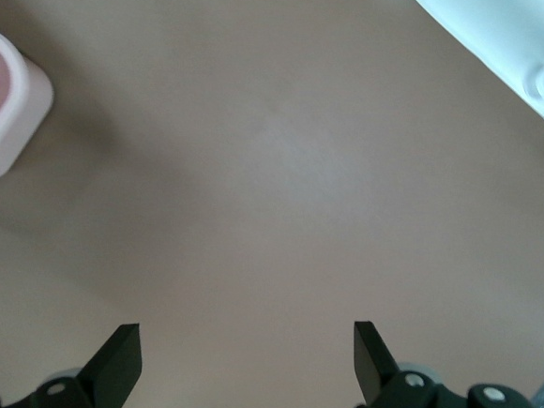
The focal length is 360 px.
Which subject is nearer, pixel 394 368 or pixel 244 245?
pixel 394 368

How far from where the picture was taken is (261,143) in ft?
1.947

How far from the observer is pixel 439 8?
0.582 metres

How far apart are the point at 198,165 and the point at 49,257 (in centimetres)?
28.6

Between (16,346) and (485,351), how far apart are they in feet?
2.817

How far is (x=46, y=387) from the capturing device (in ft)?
0.358

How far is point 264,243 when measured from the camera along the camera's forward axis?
625 millimetres

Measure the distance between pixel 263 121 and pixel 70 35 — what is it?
1.031ft

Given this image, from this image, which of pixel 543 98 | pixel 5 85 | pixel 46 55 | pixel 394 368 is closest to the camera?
pixel 394 368

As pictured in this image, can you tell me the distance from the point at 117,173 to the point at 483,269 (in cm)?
67.6

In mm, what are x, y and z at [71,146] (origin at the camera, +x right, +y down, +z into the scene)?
(-313, -89, 561)

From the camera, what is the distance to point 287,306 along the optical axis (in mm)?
651

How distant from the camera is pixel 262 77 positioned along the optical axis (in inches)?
22.62

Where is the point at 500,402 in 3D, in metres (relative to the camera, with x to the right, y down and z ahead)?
(0.058, 0.050, 0.092)

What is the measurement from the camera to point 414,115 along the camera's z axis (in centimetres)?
61.3

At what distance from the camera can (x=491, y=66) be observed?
1.989 ft

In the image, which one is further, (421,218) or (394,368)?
(421,218)
